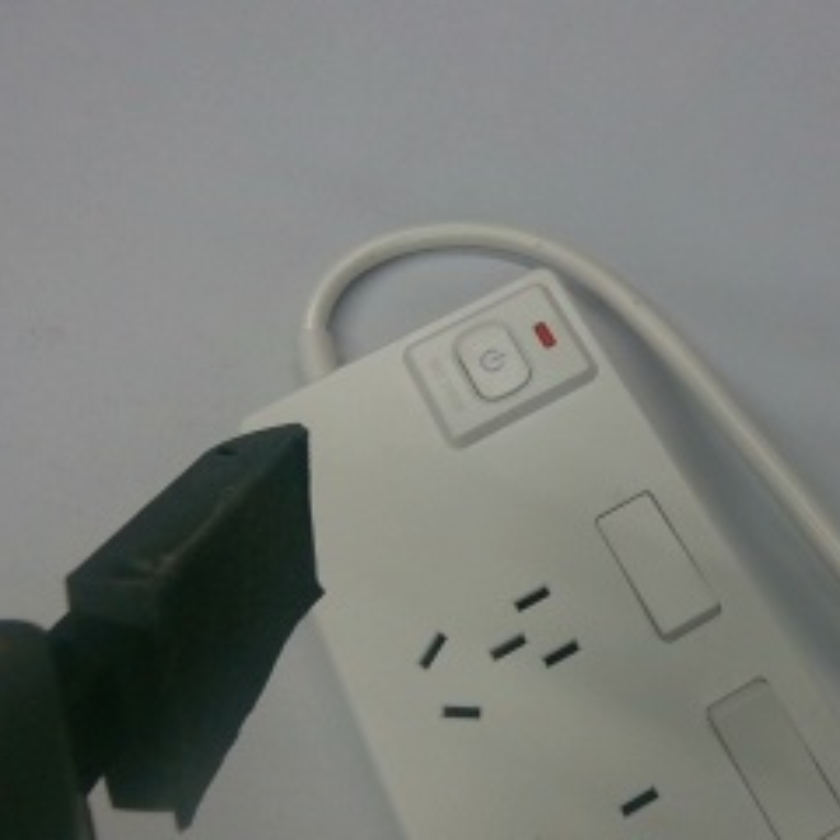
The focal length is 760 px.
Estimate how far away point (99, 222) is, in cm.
23.3
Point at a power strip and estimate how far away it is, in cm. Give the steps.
Pixel: (586, 698)
Edges: (372, 753), (718, 540)
Apparent size = √((718 − 372)² + (753 − 540)²) = 406 px
Actual size ≈ 8.3 cm
Distance from the camera = focal length × actual size ÷ apparent size = 760 × 8.3 ÷ 406 = 15.5 cm
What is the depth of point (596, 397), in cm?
17.4
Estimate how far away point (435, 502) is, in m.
0.168
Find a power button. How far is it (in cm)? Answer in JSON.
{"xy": [491, 358], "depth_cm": 17.7}
